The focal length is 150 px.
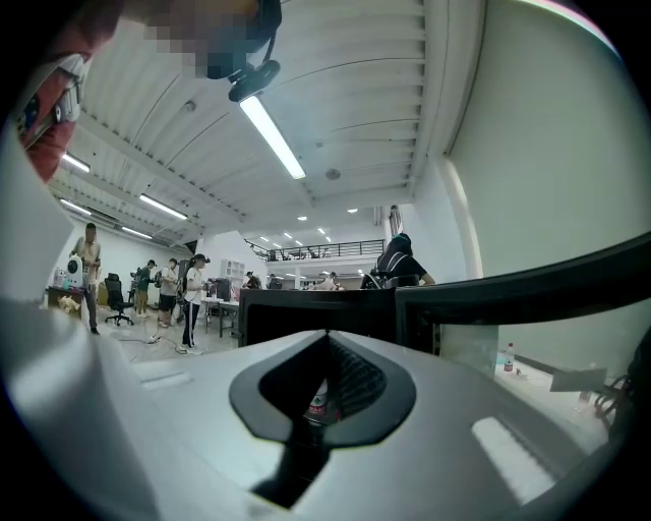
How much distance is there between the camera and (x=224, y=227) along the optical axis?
3813 millimetres

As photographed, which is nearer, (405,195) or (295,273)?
(405,195)

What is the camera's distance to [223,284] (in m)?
3.837

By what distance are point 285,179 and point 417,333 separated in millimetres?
2861

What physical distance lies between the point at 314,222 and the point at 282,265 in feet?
8.266

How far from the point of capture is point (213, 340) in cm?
244.5

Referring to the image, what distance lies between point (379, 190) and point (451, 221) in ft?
5.429

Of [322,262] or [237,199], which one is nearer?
[237,199]

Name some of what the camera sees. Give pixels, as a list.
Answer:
- fridge (305, 309)

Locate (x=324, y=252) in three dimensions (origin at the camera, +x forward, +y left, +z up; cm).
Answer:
(543.4, 10.0, 15.5)

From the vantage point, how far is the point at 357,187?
2.703 meters

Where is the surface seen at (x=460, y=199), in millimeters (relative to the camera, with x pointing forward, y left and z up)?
(1268, -1408, 609)

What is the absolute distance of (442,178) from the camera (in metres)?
1.387

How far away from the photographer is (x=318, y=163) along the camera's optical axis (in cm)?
212.5

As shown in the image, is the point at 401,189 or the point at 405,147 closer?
the point at 405,147

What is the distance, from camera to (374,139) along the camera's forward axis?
5.498 ft

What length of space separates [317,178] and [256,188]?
1.215 m

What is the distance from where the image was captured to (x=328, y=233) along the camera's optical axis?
17.399 ft
